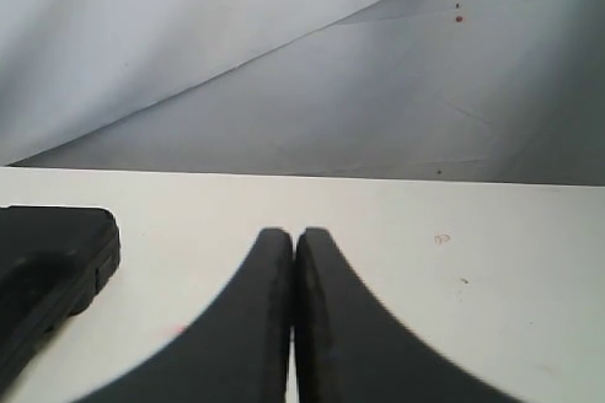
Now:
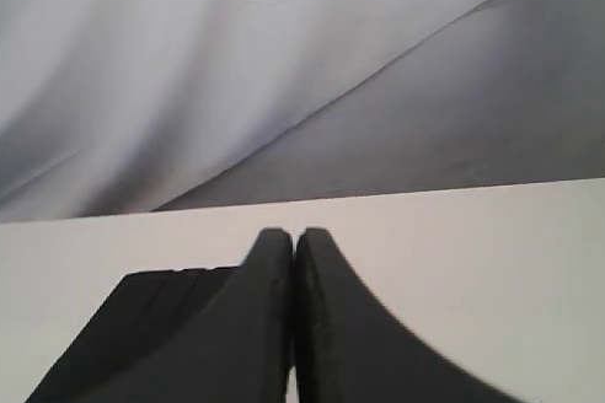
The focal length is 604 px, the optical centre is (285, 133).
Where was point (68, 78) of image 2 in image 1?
out of view
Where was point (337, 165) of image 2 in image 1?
[182, 159]
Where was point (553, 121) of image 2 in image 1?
[395, 145]
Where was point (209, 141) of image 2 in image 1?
[46, 111]
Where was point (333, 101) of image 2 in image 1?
[190, 89]
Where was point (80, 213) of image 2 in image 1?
out of view
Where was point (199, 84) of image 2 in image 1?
[47, 43]
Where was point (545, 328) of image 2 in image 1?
hidden
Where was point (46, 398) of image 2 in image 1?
out of view
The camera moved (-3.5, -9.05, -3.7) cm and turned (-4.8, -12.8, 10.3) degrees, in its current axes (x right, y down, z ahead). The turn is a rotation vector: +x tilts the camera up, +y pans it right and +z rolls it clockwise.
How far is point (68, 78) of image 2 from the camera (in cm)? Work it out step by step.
In image 1: out of view, so can't triangulate
Estimated depth ≈ 111.0 cm
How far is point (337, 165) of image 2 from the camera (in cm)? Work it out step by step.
In image 1: (182, 159)
Lens distortion: small
Corrected for the turn = (182, 159) rotated by (4.8, 12.8, -10.3) degrees = (319, 114)
Parallax in y = 114 - 165 = -51 px
Pixels from centre = 114 - 133 = -19 px
Depth = (focal length * move down - pixels from centre * move ahead) / parallax = (604 * (-9.05) - (-19) * (-3.7)) / (-51) = (-5466.2 - 70.3) / (-51) = -5536.5 / (-51) = 108.6 cm
